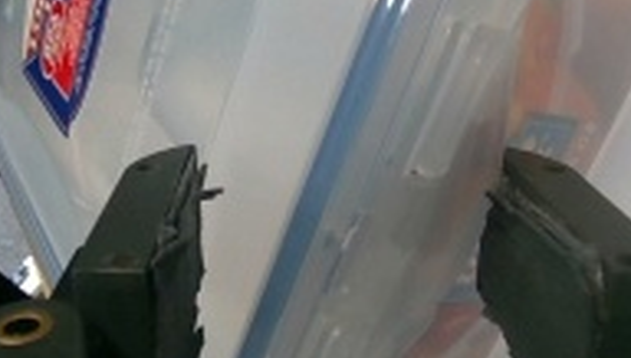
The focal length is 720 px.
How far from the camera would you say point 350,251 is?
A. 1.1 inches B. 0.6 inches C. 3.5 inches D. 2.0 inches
C.
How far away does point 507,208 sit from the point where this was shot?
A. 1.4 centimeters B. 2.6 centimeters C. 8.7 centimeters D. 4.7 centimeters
C.
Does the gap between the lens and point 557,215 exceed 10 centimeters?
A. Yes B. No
B.
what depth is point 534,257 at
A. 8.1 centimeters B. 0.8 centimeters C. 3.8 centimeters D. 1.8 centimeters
A.
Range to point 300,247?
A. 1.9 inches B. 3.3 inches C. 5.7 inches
B.
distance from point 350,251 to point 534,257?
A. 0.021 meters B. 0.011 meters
A.
